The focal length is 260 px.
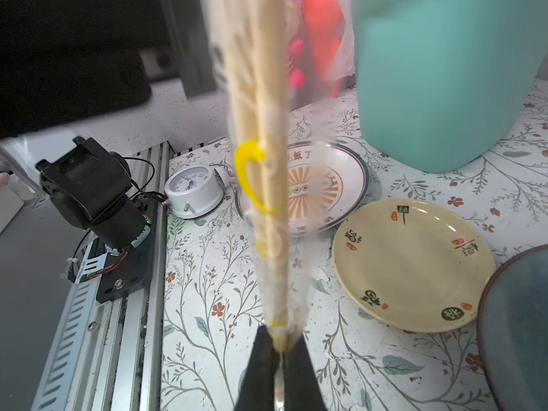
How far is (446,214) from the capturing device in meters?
0.290

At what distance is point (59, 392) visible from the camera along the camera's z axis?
0.279 meters

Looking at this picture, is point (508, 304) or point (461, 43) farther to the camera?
point (461, 43)

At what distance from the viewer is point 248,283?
31.3 cm

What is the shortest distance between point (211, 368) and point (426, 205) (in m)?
0.291

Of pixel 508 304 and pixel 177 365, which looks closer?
pixel 508 304

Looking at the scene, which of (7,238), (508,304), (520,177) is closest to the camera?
(508,304)

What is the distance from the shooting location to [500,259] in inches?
10.11

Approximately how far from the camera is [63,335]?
1.075 ft

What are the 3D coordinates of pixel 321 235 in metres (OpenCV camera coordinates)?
(0.062, 0.035, 0.334)

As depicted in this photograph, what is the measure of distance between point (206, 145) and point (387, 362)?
1.696 ft

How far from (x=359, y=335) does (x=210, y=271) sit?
19.2cm

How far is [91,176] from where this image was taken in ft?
1.061

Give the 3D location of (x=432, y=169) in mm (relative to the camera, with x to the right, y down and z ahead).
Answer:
(223, -48, 353)

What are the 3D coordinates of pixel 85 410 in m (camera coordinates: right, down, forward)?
(-0.184, 0.186, 0.260)

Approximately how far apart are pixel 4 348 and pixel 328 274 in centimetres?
41.8

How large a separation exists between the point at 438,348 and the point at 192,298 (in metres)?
0.260

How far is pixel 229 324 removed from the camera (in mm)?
284

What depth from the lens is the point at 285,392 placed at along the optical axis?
0.069 meters

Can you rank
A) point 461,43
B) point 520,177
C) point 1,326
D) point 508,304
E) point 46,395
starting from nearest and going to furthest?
point 508,304, point 461,43, point 46,395, point 520,177, point 1,326

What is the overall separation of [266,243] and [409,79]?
315 mm

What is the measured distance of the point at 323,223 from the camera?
0.330m

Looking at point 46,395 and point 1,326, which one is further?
point 1,326
